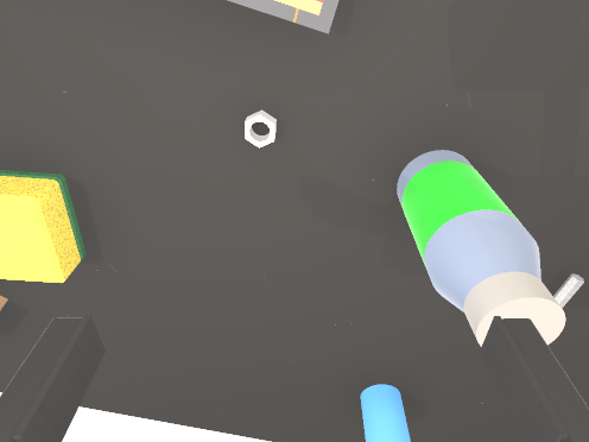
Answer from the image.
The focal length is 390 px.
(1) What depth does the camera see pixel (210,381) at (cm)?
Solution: Approx. 33.7 centimetres
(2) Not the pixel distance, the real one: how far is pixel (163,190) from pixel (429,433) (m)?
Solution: Approx. 0.330 metres
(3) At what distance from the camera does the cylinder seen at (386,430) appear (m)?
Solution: Approx. 0.300 metres
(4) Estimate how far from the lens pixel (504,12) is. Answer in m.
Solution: Approx. 0.175 metres
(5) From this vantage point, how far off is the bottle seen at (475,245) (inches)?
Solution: Approx. 5.9 inches
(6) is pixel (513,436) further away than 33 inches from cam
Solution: No
